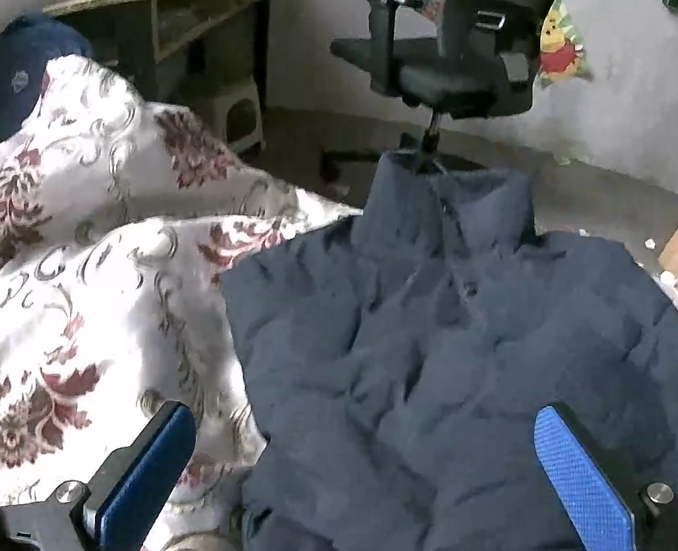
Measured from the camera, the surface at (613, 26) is 1.248 m away.
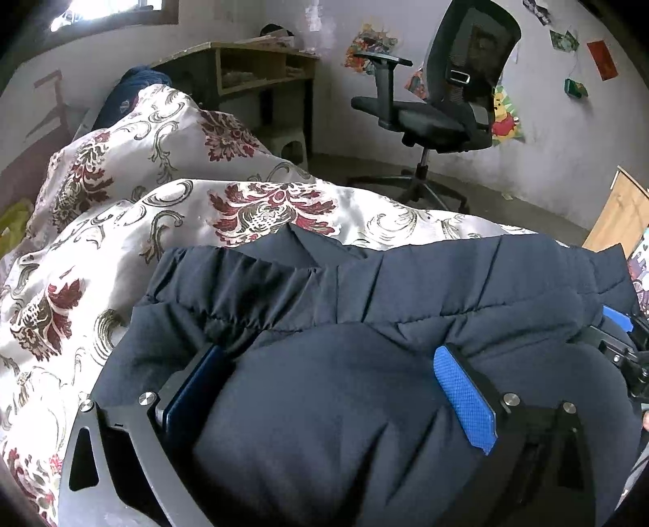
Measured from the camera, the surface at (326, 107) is 1.358 m away.
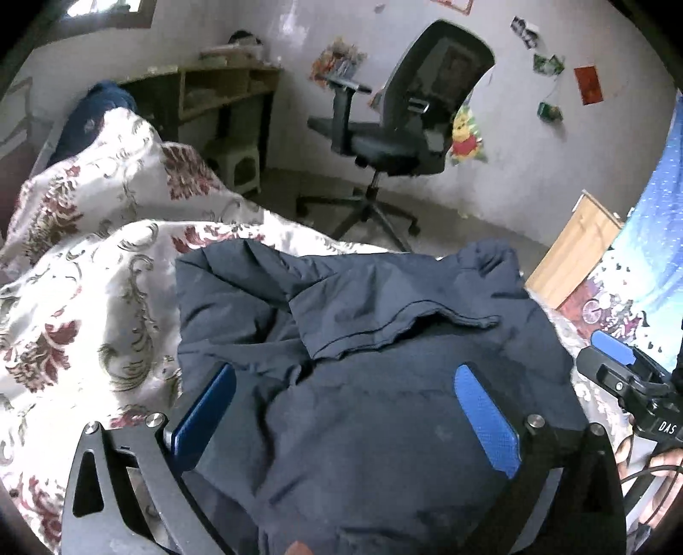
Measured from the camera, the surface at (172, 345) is 0.241 m away.
